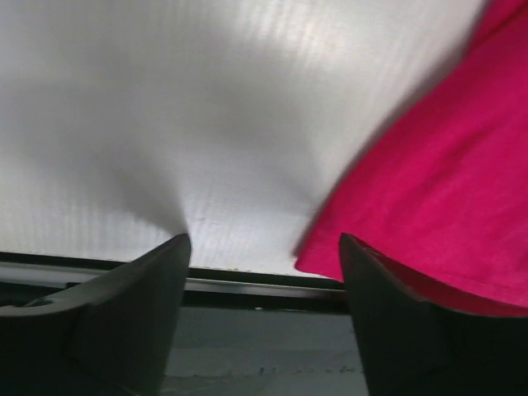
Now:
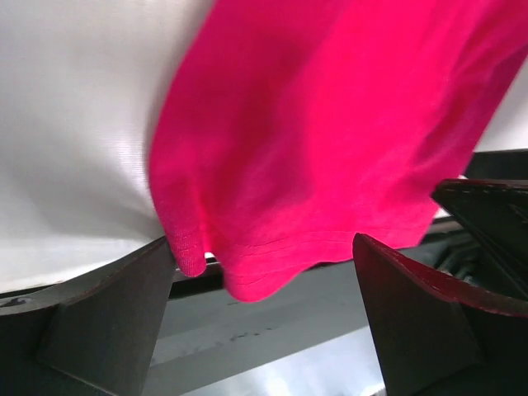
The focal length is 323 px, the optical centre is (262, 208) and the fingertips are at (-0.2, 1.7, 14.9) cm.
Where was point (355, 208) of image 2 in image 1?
[493, 263]
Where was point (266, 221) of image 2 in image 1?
[418, 247]
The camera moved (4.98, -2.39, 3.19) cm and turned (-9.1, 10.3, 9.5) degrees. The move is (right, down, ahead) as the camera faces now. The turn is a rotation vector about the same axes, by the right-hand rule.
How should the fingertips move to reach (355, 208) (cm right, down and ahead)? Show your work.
In image 1: (493, 263)
Lens distortion: too large to triangulate
Estimated depth ≈ 19.0 cm
Right of the camera = (x - centre x) * depth / focal length = (355 - 262) * 19.0 / 323 = 5.5 cm
Down from the camera = (y - centre y) * depth / focal length = (208 - 208) * 19.0 / 323 = 0.0 cm
From the fingertips = (right, down, depth) - fingertips = (5.5, 0.0, 19.0) - (-0.2, 1.7, 14.9) = (5.7, -1.7, 4.1) cm
If I closed now, would that point be between the fingertips? no
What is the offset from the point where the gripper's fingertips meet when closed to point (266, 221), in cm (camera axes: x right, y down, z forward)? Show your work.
In image 1: (418, 247)
Lens distortion: small
Without the rotation = (418, 247) rotated by (9.1, -10.3, -9.5) degrees = (351, 175)
Parallax in x = 351 - 266 = 85 px
Pixels from centre = 351 - 262 = 89 px
Depth = (focal length * move right - pixels from centre * move ahead) / parallax = (323 * 4.98 - 89 * 3.19) / 85 = (1608.54 - 283.91) / 85 = 1324.63 / 85 = 15.6 cm
Right of the camera = (x - centre x) * depth / focal length = (266 - 262) * 15.6 / 323 = 0.2 cm
Down from the camera = (y - centre y) * depth / focal length = (221 - 208) * 15.6 / 323 = 0.6 cm
From the fingertips = (right, down, depth) - fingertips = (0.2, 0.6, 15.6) - (-0.2, 1.7, 14.9) = (0.4, -1.1, 0.7) cm
If I closed now, would that point be between the fingertips? maybe
